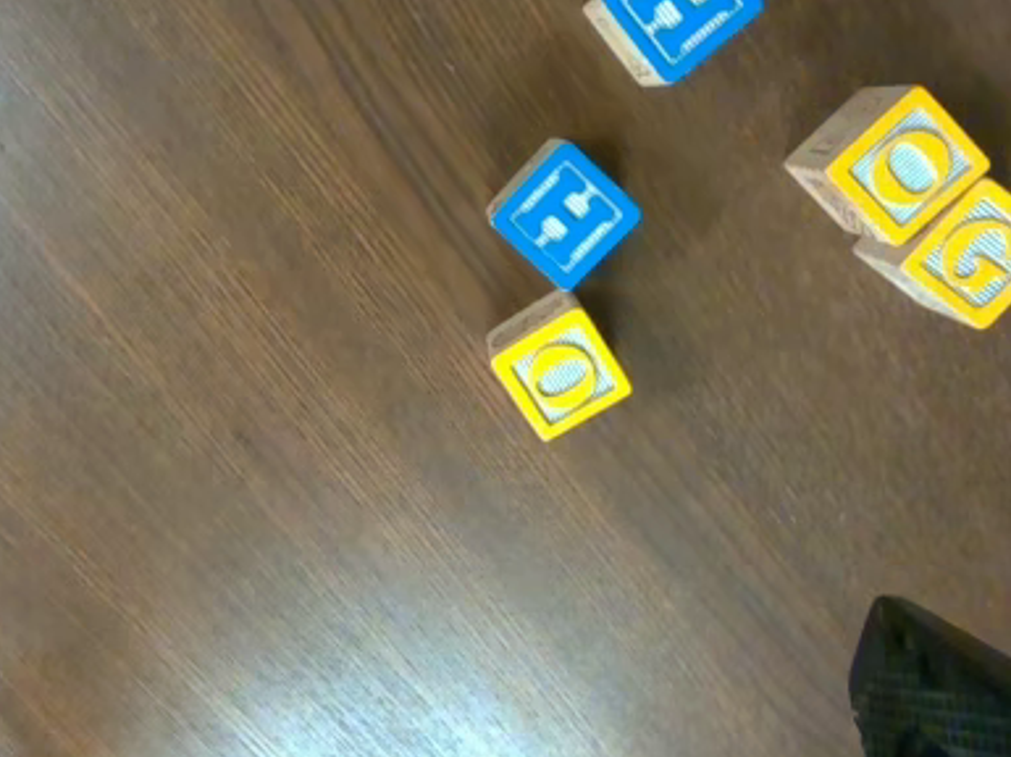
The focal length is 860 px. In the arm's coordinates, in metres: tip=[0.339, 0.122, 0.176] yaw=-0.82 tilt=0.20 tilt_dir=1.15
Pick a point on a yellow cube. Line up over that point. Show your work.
Yellow cube: pixel (552, 361)
Going straight down, the gripper lands at: (427, 317)
Gap right in the image ≈ 0.037 m
Gap up in the image ≈ -0.006 m
Image right, in the arm's axes = (cos(yaw), sin(yaw)) = (cos(-0.82), sin(-0.82)) = (0.682, -0.731)
Image up, in the arm's axes = (-sin(yaw), cos(yaw)) = (0.731, 0.682)
Move = gap right × image right + gap up × image up = 0.037 × (0.682, -0.731) + (-0.006) × (0.731, 0.682) = (0.021, -0.031) m
Goal = tip + move = (0.339, 0.122) + (0.021, -0.031) = (0.360, 0.091) m
Length of the move = √(0.021² + (-0.031)²) = 0.037 m
Lined up before the move (within 0.02 m)? 0.037 ≥ 0.02, so no
